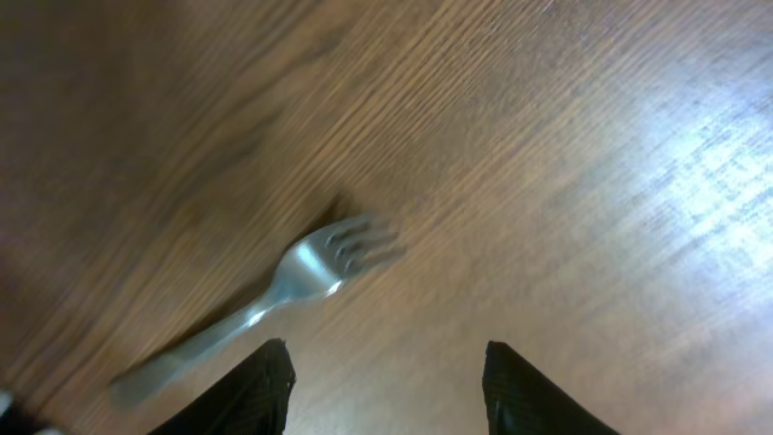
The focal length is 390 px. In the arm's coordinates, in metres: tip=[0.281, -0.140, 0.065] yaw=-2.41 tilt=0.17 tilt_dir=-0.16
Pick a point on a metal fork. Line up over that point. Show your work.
Metal fork: pixel (344, 248)
Going straight down, the gripper lands at: (402, 246)
Error right in the picture ≈ -0.025 m
Error up in the picture ≈ -0.001 m
Picture right, in the arm's axes = (cos(yaw), sin(yaw)) = (cos(-2.41), sin(-2.41)) = (-0.744, -0.668)
Picture up, in the arm's axes = (-sin(yaw), cos(yaw)) = (0.668, -0.744)
Move = error right × picture right + error up × picture up = -0.025 × (-0.744, -0.668) + (-0.001) × (0.668, -0.744) = (0.018, 0.017) m
Goal = tip + move = (0.281, -0.140) + (0.018, 0.017) = (0.299, -0.123) m
Length of the move = √(0.018² + 0.017²) = 0.025 m
Lined up before the move (within 0.02 m)? 0.025 ≥ 0.02, so no
